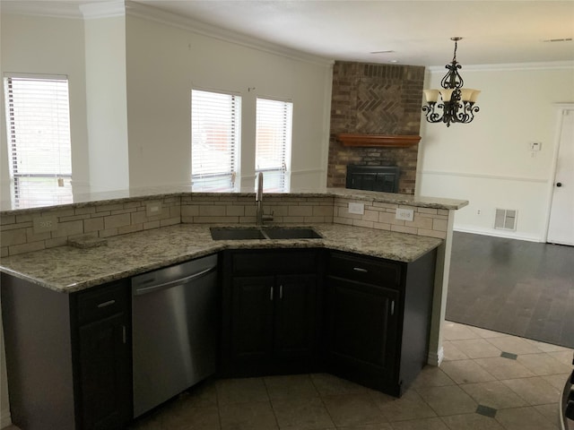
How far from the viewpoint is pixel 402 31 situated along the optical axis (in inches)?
194

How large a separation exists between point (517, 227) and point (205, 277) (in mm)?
6273

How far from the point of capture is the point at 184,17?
181 inches

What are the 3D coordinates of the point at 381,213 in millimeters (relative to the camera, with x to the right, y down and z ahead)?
(669, -10, 3273)

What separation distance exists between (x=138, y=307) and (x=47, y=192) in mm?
1416

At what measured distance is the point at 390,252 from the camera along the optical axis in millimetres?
2680

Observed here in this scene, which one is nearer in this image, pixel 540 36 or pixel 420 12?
pixel 420 12

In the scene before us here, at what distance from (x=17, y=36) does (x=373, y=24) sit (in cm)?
344

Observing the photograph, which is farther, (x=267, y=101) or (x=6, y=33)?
(x=267, y=101)

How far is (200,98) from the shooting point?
5148 millimetres

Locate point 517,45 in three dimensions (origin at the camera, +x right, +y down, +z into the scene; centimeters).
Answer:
(275, -202, 552)

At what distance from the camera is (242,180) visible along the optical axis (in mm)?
5855

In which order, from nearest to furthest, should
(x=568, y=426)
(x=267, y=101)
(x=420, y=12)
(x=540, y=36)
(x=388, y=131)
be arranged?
(x=568, y=426), (x=420, y=12), (x=540, y=36), (x=267, y=101), (x=388, y=131)

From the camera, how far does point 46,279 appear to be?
197 cm

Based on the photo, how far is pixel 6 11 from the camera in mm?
4316

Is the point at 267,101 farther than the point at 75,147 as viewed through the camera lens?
Yes

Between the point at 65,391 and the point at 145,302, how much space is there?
20.1 inches

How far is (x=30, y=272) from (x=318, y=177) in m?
5.55

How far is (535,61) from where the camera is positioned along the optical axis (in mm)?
6750

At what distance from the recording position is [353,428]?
248cm

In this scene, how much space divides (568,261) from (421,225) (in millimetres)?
4129

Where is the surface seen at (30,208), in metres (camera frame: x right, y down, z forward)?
(-1.28, -0.03, 2.31)

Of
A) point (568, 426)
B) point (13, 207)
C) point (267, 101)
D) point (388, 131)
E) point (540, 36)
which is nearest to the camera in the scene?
point (568, 426)
